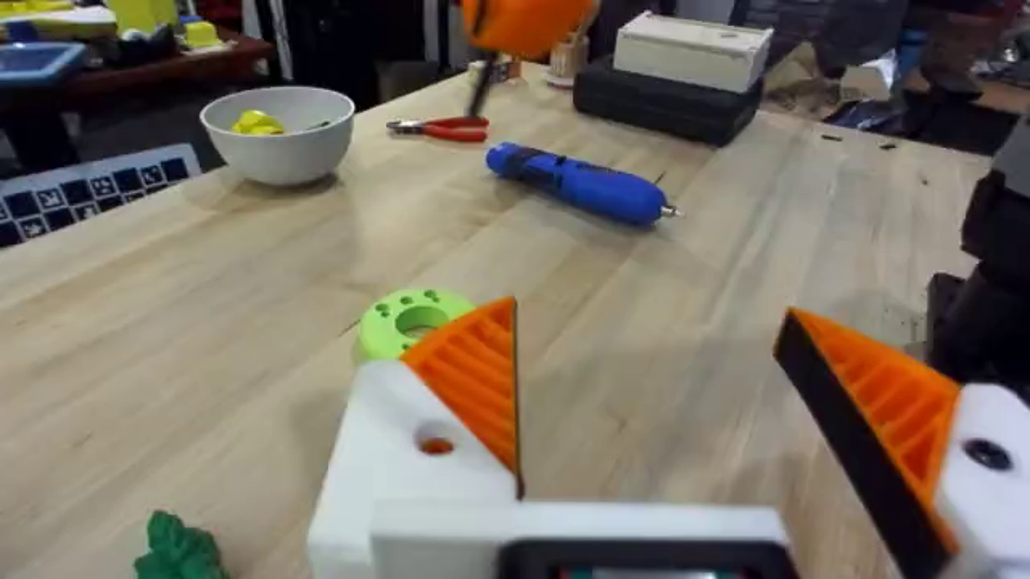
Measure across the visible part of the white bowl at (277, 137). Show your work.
Real size ≈ 13.2 cm
Edges: (210, 135), (351, 135)
Apparent size = 351 − 210 = 141 px
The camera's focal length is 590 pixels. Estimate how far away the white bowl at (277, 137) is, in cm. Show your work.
Depth = focal length × real size ÷ apparent size = 590 × 13.2 ÷ 141 = 55.2 cm
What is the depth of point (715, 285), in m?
0.509
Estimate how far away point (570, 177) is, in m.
0.594
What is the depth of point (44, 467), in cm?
33.5
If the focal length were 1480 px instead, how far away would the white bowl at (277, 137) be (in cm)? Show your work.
Depth = focal length × real size ÷ apparent size = 1480 × 13.2 ÷ 141 = 138.6 cm
